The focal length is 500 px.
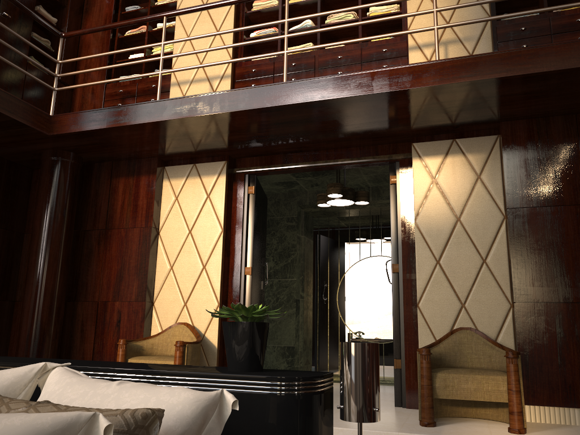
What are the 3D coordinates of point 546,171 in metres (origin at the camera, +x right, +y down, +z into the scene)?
(1.67, -0.30, 3.26)

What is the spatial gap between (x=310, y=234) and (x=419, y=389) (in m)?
3.08

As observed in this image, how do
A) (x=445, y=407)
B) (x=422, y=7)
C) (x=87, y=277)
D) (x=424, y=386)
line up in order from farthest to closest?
(x=87, y=277), (x=422, y=7), (x=445, y=407), (x=424, y=386)

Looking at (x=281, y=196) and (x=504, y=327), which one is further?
(x=281, y=196)

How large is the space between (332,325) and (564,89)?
11.2 feet

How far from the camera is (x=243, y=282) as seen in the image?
404 cm

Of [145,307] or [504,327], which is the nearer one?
[504,327]

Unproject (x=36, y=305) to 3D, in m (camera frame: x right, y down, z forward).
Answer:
(-1.96, 0.68, 3.89)

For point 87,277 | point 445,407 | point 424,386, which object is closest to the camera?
point 424,386

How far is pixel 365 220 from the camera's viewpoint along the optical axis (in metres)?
5.65

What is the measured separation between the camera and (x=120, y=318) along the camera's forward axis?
405 centimetres

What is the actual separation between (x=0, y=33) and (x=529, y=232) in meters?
4.40

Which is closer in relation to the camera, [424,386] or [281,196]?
[424,386]

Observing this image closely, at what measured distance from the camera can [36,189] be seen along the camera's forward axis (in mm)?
4639

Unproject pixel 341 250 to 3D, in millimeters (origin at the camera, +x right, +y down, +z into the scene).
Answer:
(578, 367, 5662)

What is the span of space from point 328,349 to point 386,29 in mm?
3290

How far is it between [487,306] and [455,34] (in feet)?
6.59

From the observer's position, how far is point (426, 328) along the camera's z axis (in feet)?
11.1

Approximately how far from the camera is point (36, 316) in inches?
153

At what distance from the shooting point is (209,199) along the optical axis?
4139 mm

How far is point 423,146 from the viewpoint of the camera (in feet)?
12.0

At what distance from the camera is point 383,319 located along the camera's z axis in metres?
5.35

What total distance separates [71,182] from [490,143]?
3308mm
